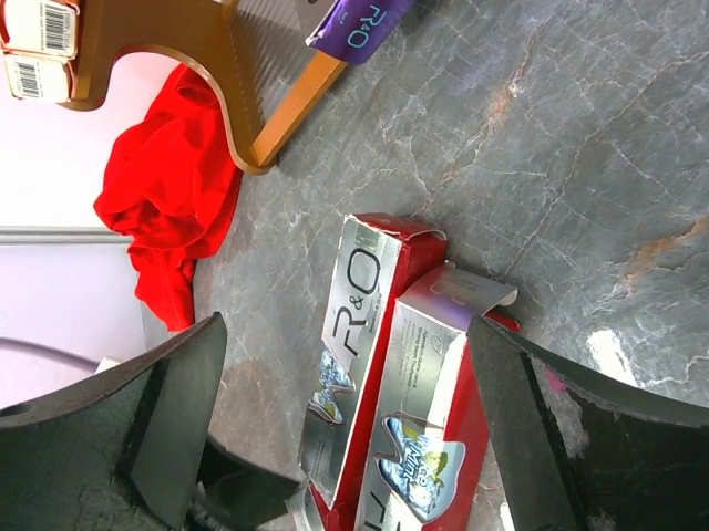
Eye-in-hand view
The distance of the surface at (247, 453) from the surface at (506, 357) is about 17.3 in.
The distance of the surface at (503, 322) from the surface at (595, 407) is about 5.4 in.
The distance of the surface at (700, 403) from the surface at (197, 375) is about 6.9 in.
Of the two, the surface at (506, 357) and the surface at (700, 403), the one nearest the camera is the surface at (506, 357).
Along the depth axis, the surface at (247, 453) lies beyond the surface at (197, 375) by 14.1 in.
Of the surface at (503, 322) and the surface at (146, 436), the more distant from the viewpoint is the surface at (503, 322).
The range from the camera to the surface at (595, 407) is 2.9 in.
